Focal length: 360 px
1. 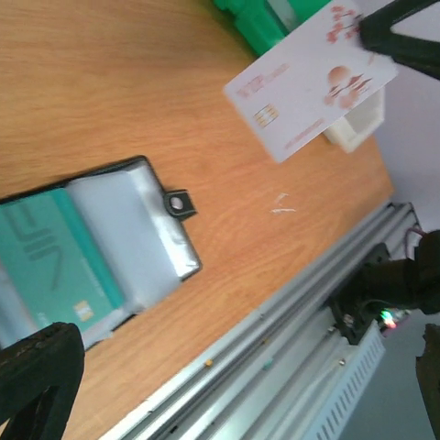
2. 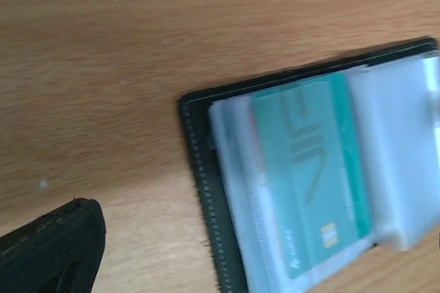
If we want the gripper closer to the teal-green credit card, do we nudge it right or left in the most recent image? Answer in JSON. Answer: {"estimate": "right"}
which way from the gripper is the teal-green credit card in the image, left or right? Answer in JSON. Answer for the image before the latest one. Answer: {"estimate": "left"}
